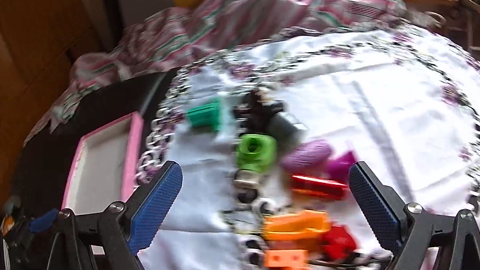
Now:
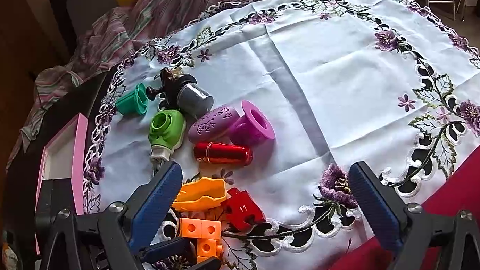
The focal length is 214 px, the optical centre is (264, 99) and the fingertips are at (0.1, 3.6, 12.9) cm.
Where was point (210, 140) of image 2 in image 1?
[306, 172]
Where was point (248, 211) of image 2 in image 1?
[345, 243]
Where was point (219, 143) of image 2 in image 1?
[317, 177]
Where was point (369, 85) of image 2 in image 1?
[438, 135]
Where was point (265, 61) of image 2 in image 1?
[349, 99]
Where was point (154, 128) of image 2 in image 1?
[245, 153]
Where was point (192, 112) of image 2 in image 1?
[283, 141]
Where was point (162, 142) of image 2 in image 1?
[254, 168]
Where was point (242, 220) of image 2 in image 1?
[339, 251]
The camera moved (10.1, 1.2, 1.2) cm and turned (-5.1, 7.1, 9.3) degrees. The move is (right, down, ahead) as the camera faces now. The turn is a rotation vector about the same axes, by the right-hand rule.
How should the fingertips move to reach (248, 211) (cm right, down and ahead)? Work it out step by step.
Match in image 1: (345, 243)
Lens distortion: too large to triangulate
Estimated depth ~ 18.8 cm
Right of the camera ~ -1.6 cm
Down from the camera ~ 10.9 cm
From the fingertips = (right, down, depth) - fingertips = (-1.6, 10.9, 18.8) - (0.1, 3.6, 12.9) = (-1.7, 7.3, 5.9) cm
Between the fingers? no
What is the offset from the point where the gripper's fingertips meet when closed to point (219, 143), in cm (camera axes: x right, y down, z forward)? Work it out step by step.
Match in image 1: (317, 177)
Lens distortion: too large to triangulate
Estimated depth ~ 24.7 cm
Right of the camera ~ -5.4 cm
Down from the camera ~ 5.2 cm
From the fingertips = (right, down, depth) - fingertips = (-5.4, 5.2, 24.7) - (0.1, 3.6, 12.9) = (-5.5, 1.6, 11.8) cm
Between the fingers? no
